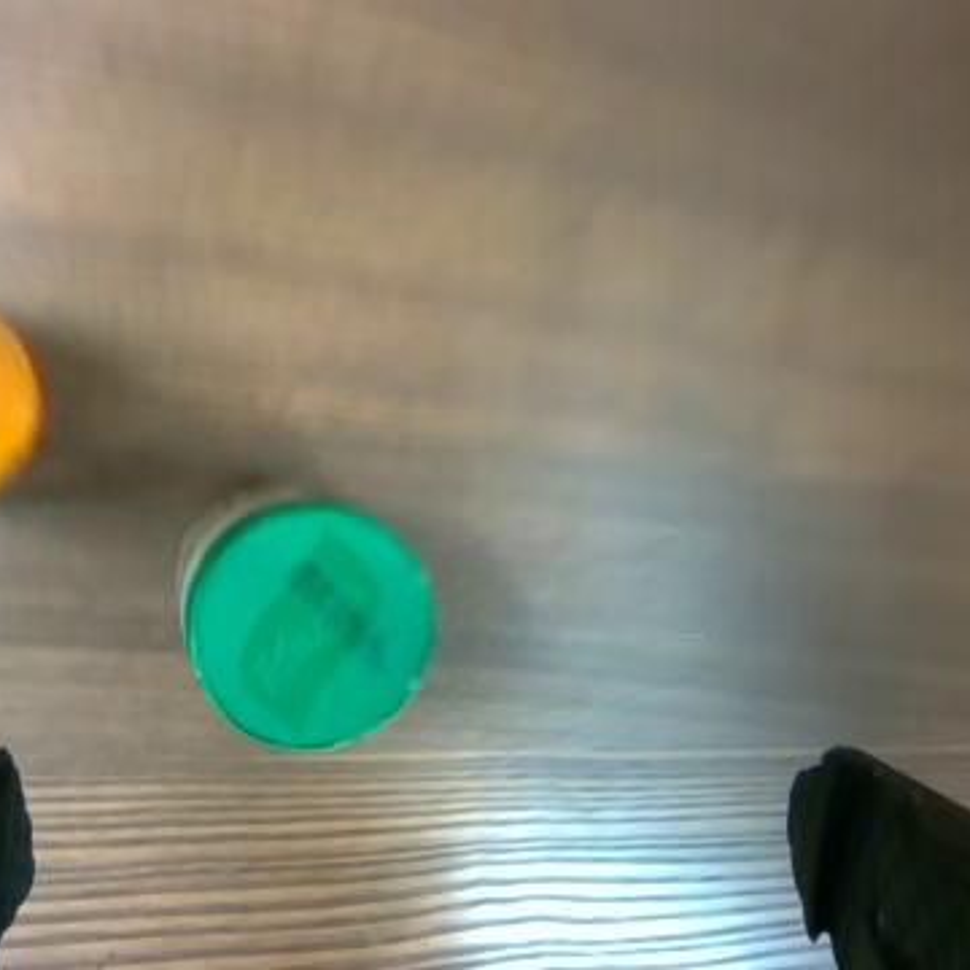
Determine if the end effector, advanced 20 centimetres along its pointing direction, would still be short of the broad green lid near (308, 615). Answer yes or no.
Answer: No
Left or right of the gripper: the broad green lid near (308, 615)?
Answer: left
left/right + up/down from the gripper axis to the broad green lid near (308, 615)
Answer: 2.9 centimetres left; 5.7 centimetres down
